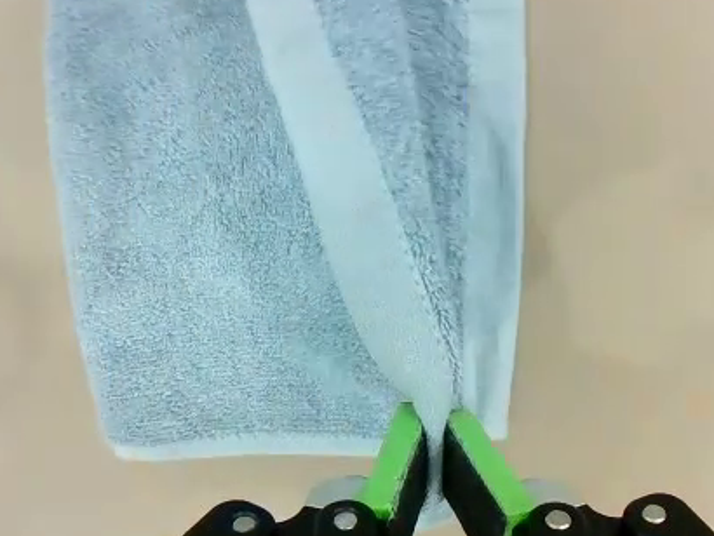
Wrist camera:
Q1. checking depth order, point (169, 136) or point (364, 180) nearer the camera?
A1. Point (364, 180) is closest.

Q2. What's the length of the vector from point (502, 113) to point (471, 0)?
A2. Somewhere around 39 mm.

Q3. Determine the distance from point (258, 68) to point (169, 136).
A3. Around 40 mm, point to point.

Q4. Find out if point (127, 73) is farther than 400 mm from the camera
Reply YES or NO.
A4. NO

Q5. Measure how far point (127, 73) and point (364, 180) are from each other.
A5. About 98 mm, straight-line.

